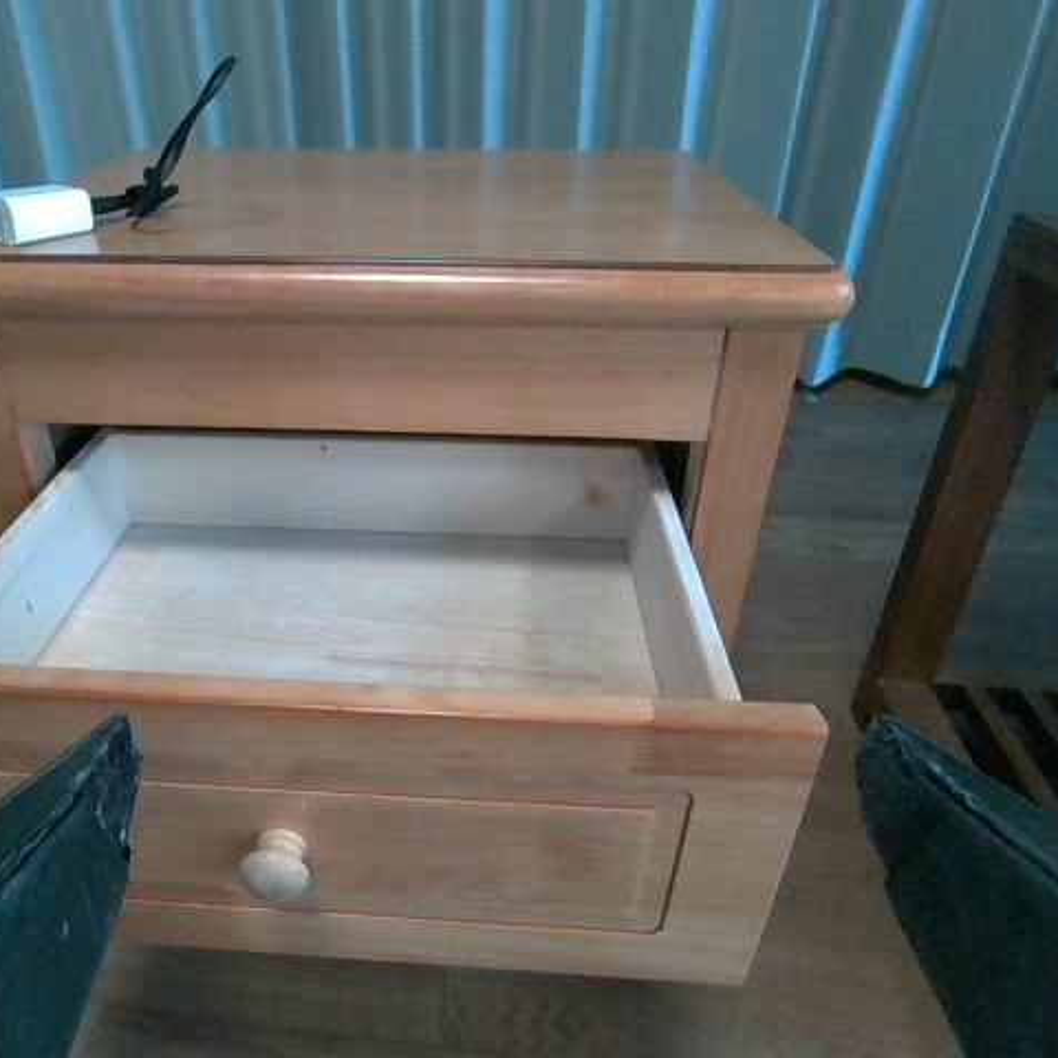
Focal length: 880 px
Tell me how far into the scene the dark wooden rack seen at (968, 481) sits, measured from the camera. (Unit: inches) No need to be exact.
Approximately 28 inches.
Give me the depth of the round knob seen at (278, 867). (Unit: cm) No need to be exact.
Approximately 31 centimetres.
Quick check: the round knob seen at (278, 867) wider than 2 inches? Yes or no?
No.
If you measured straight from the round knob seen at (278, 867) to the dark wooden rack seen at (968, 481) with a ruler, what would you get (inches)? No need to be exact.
Approximately 26 inches.
